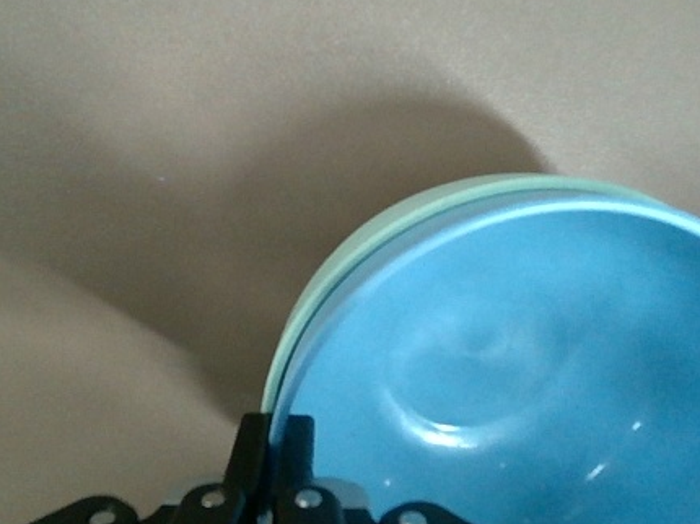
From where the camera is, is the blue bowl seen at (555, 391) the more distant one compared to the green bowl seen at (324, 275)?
Yes.

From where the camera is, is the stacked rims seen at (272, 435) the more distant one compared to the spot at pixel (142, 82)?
No.

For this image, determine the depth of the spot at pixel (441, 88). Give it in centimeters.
It's roughly 18.4 cm from the lens.

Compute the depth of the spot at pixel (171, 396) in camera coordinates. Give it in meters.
About 0.207 m from the camera.

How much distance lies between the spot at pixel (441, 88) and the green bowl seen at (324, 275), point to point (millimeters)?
About 68 mm.

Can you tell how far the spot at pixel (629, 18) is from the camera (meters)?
The spot at pixel (629, 18) sits about 0.185 m away.

